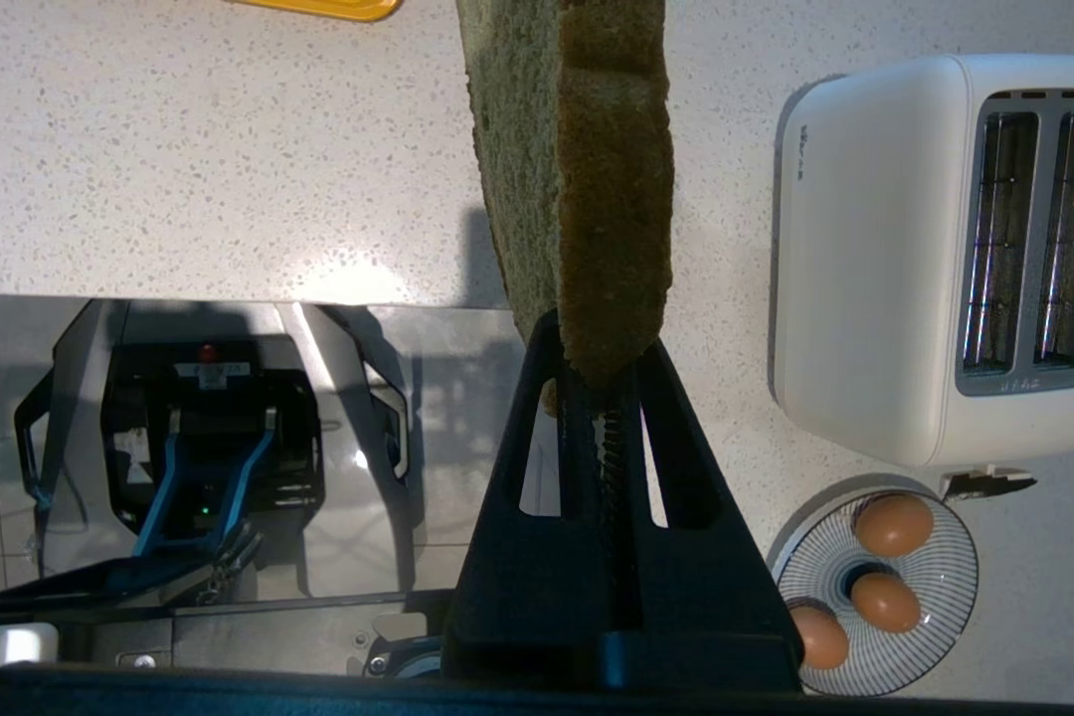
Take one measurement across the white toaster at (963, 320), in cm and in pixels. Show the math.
Real size ~ 20.5 cm
Edge pixels: (960, 469), (970, 55)
Apparent size = sqrt((970 - 960)**2 + (469 - 55)**2) = 414 px
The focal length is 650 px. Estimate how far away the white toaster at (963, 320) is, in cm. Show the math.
Depth = focal length * real size / apparent size = 650 * 20.5 / 414 = 32.2 cm
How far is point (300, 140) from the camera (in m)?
0.398
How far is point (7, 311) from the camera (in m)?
1.135
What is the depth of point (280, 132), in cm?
39.6
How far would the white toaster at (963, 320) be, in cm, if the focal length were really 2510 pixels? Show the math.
Depth = focal length * real size / apparent size = 2510 * 20.5 / 414 = 124.3 cm
